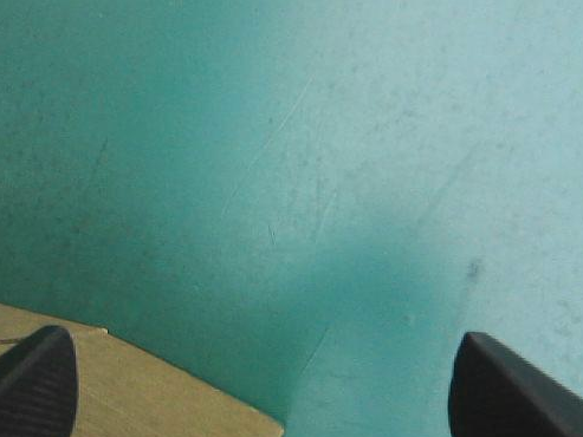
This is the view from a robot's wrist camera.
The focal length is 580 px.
The camera is separated from the surface at column 384, row 242 by 0.28 m.
From the viewpoint of this photo, the surface at column 541, row 121 is 0.27 m away.
As the crow flies, the surface at column 23, row 330 to the surface at column 384, row 242 is 0.17 m.
The distance between the lens and the surface at column 296, row 275 is 0.28 m.
From the viewpoint of this photo, the surface at column 581, row 134 is 0.27 m away.
The distance from the camera to the surface at column 23, row 330 is 0.26 m.
The distance from the camera to the surface at column 381, row 230 is 0.28 m.
